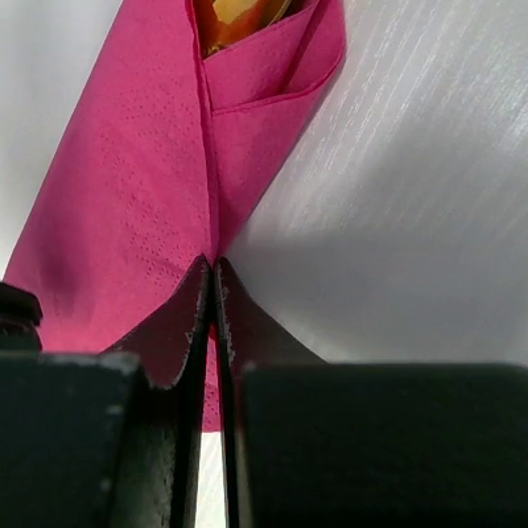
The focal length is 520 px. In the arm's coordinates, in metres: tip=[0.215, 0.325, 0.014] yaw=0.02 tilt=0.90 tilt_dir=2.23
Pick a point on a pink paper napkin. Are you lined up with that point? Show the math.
Pink paper napkin: pixel (176, 141)
Where the gripper would land if lowered straight down: (222, 268)
Gap right in the image ≈ -0.007 m
Gap up in the image ≈ 0.037 m
Image right, in the arm's axes = (cos(yaw), sin(yaw)) = (cos(0.02), sin(0.02)) = (1.000, 0.020)
Image up, in the arm's axes = (-sin(yaw), cos(yaw)) = (-0.020, 1.000)
Move = gap right × image right + gap up × image up = -0.007 × (1.000, 0.020) + 0.037 × (-0.020, 1.000) = (-0.008, 0.037) m
New position = tip + move = (0.215, 0.325) + (-0.008, 0.037) = (0.207, 0.362) m
Distance to move = √((-0.008)² + 0.037²) = 0.038 m
Lined up (within 0.02 m)? 0.038 ≥ 0.02, so no
